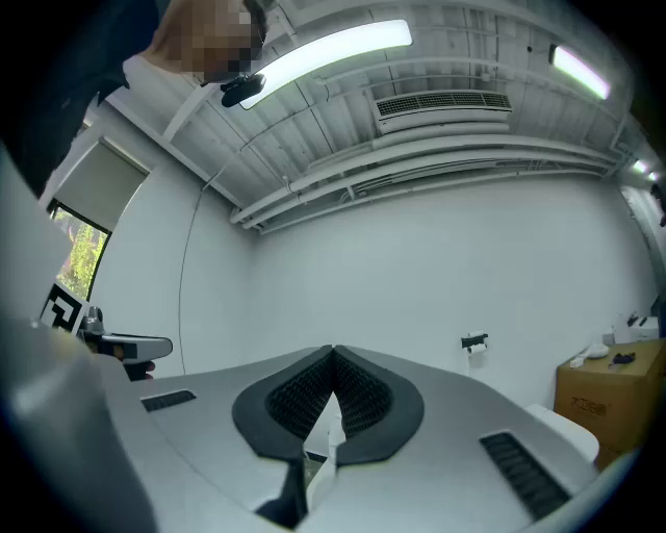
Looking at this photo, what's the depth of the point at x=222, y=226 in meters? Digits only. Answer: 1.64
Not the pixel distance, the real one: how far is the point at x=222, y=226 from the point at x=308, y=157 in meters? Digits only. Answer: 1.29
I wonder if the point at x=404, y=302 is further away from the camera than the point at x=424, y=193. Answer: no
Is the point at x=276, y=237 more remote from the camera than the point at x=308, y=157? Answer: yes
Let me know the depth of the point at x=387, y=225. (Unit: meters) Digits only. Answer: 1.42
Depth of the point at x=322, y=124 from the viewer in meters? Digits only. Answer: 1.13
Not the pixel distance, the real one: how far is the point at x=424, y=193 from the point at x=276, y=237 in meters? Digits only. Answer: 1.83
